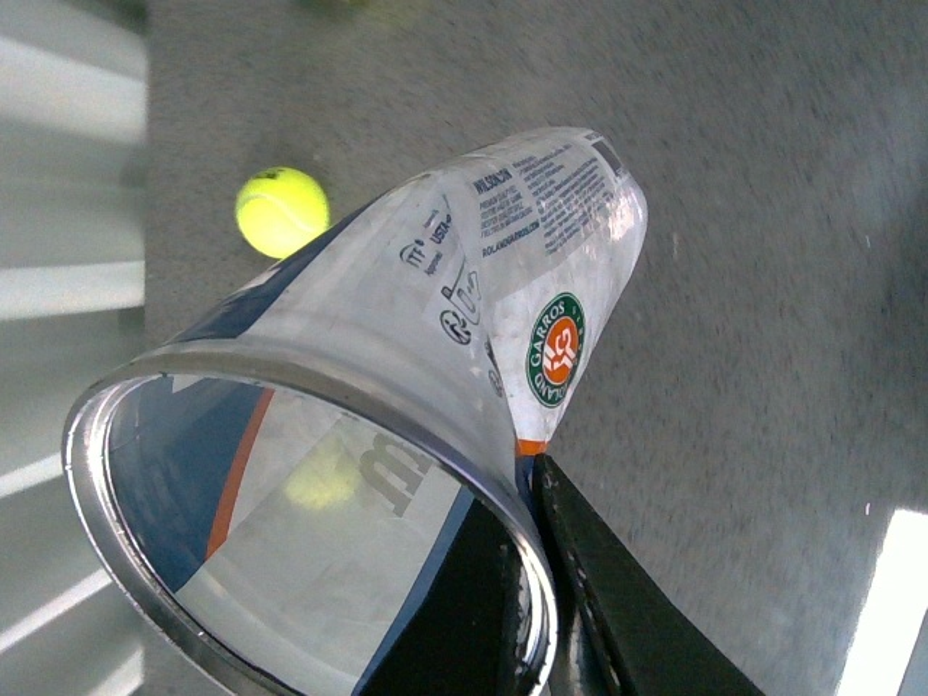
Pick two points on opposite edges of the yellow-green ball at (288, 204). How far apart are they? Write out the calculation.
Actual size ≈ 6.6 cm
Edge pixels: (244, 234), (318, 185)
Size in pixels = √((318 − 244)² + (234 − 185)²) = 89 px
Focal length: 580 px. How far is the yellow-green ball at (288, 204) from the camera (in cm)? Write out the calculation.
Depth = focal length × actual size ÷ size in pixels = 580 × 6.6 ÷ 89 = 43.0 cm
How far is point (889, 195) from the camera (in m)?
0.35
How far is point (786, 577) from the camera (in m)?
0.40
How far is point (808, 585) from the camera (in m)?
0.40
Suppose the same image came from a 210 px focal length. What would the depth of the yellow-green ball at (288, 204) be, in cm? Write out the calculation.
Depth = focal length × actual size ÷ size in pixels = 210 × 6.6 ÷ 89 = 15.6 cm
